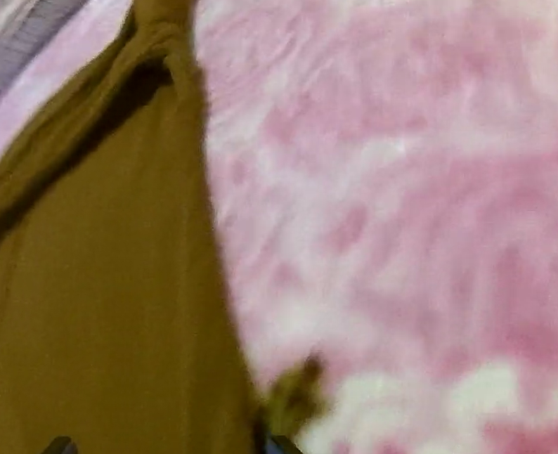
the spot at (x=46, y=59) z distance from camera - 64.1 centimeters
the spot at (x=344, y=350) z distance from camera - 15.4 centimeters
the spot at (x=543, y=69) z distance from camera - 15.4 centimeters
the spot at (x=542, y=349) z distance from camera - 11.5 centimeters
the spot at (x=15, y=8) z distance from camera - 63.4 centimeters
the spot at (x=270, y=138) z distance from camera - 22.7 centimeters
